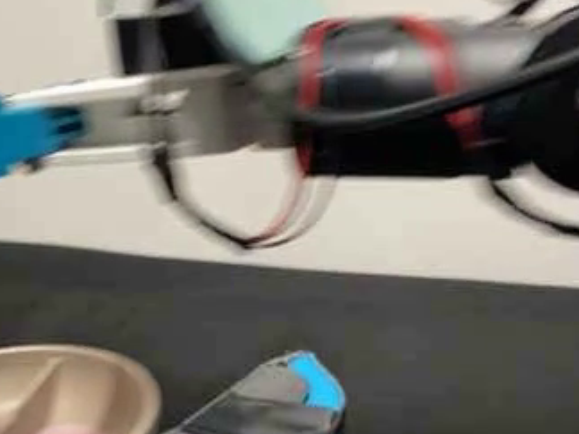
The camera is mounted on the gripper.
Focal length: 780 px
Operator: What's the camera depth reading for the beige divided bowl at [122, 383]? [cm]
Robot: 46.0 cm
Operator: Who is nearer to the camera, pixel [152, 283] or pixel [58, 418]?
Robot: pixel [58, 418]
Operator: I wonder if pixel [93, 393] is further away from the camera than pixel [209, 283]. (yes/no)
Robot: no
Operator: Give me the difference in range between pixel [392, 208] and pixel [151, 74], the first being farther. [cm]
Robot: 40.0 cm
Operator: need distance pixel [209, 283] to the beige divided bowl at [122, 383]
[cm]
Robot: 24.9 cm
